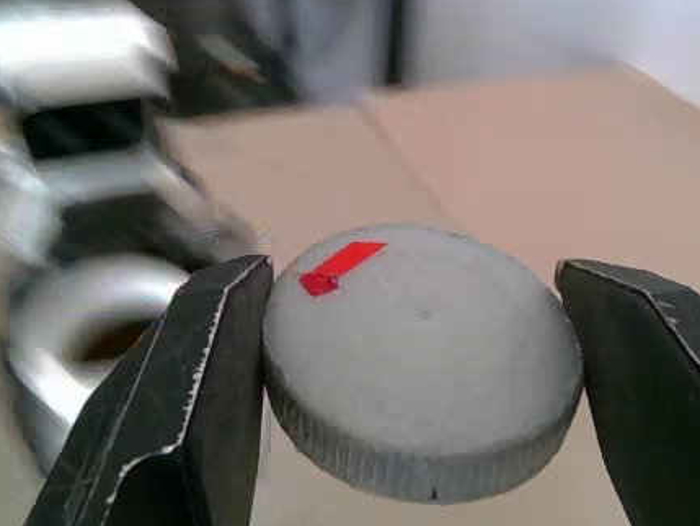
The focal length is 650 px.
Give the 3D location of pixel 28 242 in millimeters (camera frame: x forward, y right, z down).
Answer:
(176, -87, -6)

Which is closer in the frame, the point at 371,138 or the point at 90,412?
the point at 90,412

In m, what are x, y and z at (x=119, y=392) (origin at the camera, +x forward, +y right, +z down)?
(0.066, -0.023, 0.013)

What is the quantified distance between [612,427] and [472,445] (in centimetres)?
2.1

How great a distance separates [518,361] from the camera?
8.8 centimetres

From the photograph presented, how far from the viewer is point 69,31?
166mm

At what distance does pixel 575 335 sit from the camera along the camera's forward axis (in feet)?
0.307

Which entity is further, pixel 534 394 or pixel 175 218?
pixel 175 218

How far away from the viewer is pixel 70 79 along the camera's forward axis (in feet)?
0.543

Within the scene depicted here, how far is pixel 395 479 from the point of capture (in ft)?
0.256

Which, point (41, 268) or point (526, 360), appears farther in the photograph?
point (41, 268)

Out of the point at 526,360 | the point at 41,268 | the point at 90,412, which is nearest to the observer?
the point at 90,412

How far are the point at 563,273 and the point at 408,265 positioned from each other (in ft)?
0.079

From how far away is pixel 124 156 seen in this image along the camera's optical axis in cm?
18.8

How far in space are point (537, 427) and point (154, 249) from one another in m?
0.137

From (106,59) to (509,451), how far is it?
0.477 feet

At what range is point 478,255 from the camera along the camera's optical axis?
10.6cm

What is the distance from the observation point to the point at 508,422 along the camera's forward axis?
3.14 inches

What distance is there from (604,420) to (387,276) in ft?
0.122

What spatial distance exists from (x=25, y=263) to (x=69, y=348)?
0.106ft

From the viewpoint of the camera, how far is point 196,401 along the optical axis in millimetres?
64

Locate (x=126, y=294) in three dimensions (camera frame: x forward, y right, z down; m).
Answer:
(0.169, -0.058, 0.008)

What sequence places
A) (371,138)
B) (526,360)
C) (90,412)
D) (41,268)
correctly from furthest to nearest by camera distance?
(371,138) > (41,268) > (526,360) > (90,412)
